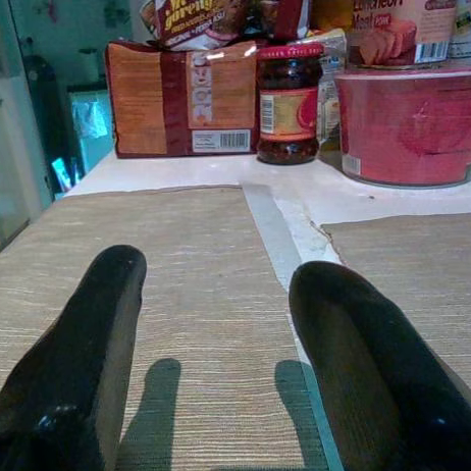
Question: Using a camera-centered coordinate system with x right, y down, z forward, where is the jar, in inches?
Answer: [3.5, -6.3, 14.8]

